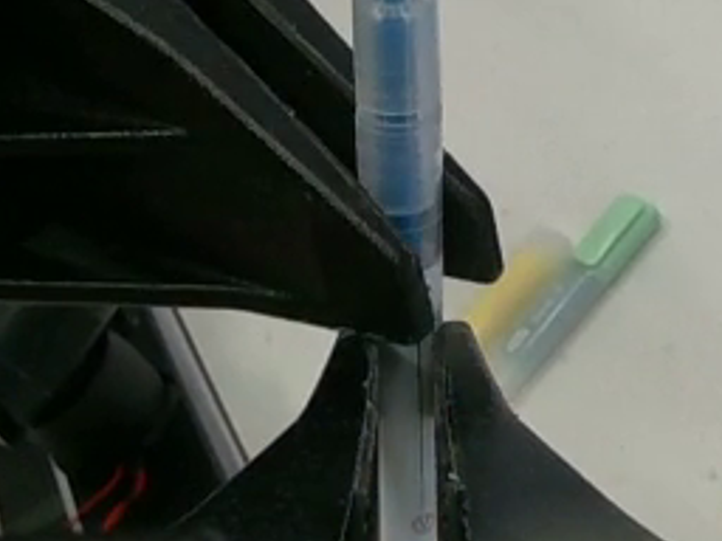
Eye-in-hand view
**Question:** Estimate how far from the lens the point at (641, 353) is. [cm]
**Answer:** ~47.9 centimeters

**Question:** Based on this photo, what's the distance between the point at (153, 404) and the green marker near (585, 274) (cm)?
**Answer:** ~21.4 centimeters

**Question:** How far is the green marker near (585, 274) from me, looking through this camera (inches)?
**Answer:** ~19.6 inches

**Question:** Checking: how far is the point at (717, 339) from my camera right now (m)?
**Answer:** ~0.467 meters

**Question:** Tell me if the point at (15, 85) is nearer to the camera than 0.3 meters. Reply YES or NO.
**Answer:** YES

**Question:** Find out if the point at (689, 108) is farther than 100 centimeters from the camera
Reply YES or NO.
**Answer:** NO

